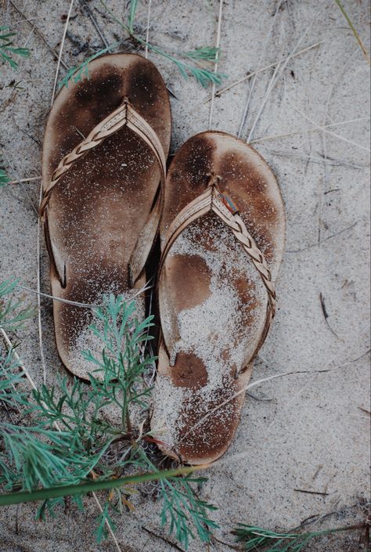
Edge to edge, the sandy flip flop at column 212, row 291 spans 9 centimetres.
From the image, the width of the y-shaped thong strap at column 239, row 232 is estimated at 8 centimetres.
The maximum extent of the sandy flip flop at column 212, row 291 is roughly 26 centimetres.
The camera is separated from the y-shaped thong strap at column 239, row 232 by 56 centimetres.
